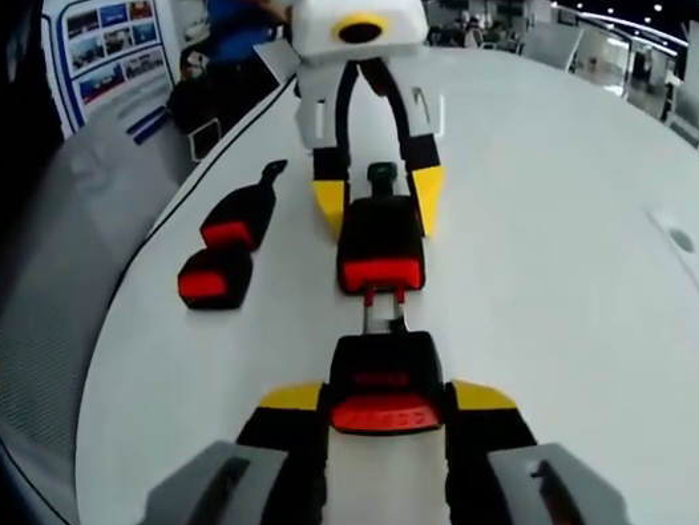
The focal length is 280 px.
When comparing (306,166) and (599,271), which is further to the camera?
(306,166)

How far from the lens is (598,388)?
9.8 cm

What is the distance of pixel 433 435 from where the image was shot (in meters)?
0.113

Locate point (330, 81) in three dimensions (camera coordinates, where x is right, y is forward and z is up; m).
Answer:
(-0.016, 0.160, 0.121)

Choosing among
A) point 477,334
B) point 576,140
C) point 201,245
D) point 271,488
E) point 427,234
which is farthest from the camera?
point 576,140

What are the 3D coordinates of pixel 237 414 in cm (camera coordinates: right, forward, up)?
(-6.7, 13.6, -8.7)

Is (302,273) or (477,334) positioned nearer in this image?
(477,334)

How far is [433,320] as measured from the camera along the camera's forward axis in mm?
156

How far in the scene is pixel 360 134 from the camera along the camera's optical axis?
35.3 cm

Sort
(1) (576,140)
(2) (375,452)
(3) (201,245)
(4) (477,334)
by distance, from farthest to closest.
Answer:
(1) (576,140) > (3) (201,245) > (4) (477,334) > (2) (375,452)

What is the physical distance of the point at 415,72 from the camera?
15.1 centimetres

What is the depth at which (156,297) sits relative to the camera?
8.45 inches

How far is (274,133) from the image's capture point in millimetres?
426

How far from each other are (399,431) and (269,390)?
0.079 meters

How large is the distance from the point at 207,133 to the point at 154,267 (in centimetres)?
174.5

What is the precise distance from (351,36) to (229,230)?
16.0 centimetres

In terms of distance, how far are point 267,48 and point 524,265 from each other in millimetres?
1212

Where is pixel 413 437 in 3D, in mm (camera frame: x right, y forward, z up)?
(29, 114, -85)

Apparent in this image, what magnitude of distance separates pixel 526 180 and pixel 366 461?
27.4cm

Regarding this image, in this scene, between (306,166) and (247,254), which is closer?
(247,254)

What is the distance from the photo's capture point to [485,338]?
0.140 m

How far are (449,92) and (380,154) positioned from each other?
316mm

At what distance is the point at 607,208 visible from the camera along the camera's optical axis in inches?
7.29
